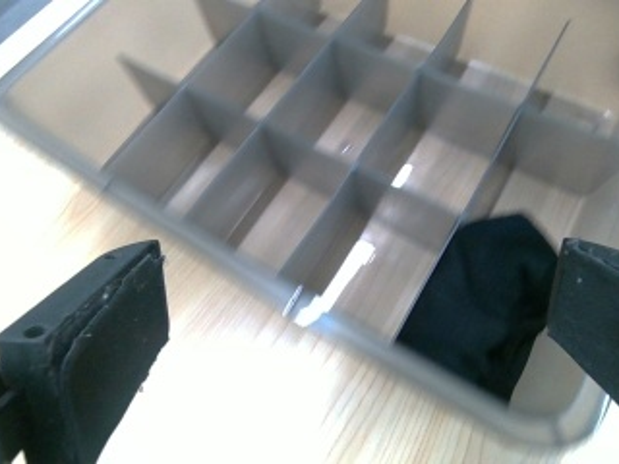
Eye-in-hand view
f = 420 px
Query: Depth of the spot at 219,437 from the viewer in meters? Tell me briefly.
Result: Estimated at 0.215 m.
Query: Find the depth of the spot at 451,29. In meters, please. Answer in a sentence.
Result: Its depth is about 0.262 m.
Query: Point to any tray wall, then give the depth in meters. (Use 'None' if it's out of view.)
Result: 66,97, 0.252 m
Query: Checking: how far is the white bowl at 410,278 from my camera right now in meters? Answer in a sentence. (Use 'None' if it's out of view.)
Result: None
